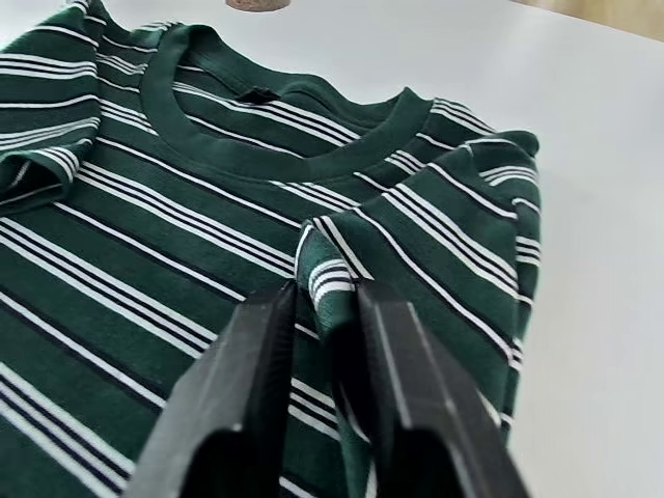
What depth does the camera see the point at (408, 98) at? Measure in centimeters. -> 16.0 cm.
What depth would a depth sensor at the camera report for the point at (34, 158)? Measure in centimeters. -> 12.2 cm.
How far does the camera sit from the point at (222, 349)? Measure in centimeters. -> 6.8 cm.
Find the distance between the point at (214, 247) and the camera. Measure in centimeters. -> 12.2 cm.
